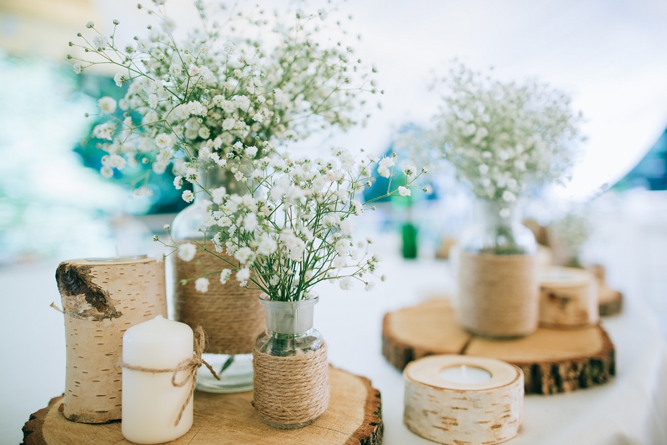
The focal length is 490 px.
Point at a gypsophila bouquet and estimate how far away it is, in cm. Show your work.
Location: (291, 222)
Endpoints: (177, 254), (423, 172)
Size in pixels = sqrt((423 - 177)^2 + (254 - 172)^2) = 259 px
Actual size ≈ 19.3 cm
Distance from the camera = focal length * actual size / size in pixels = 490 * 19.3 / 259 = 36.5 cm
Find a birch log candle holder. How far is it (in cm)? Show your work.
Location: (103, 327)
Endpoints: (81, 421), (121, 258)
Size in pixels = sqrt((121 - 81)^2 + (421 - 258)^2) = 168 px
Actual size ≈ 13.4 cm
Distance from the camera = focal length * actual size / size in pixels = 490 * 13.4 / 168 = 39.1 cm
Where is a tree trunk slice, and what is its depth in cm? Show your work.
Location: (526, 353)
Endpoints: (384, 329), (614, 367)
Size in pixels = sqrt((614 - 384)^2 + (367 - 329)^2) = 233 px
Actual size ≈ 27.2 cm
Distance from the camera = focal length * actual size / size in pixels = 490 * 27.2 / 233 = 57.2 cm
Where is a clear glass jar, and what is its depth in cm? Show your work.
Location: (215, 301)
Endpoints: (201, 172), (233, 391)
Size in pixels = sqrt((233 - 201)^2 + (391 - 172)^2) = 221 px
Actual size ≈ 20.3 cm
Distance from the camera = focal length * actual size / size in pixels = 490 * 20.3 / 221 = 45.0 cm
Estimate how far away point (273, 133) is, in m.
0.462
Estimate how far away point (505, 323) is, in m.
0.589
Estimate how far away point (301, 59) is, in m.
0.463
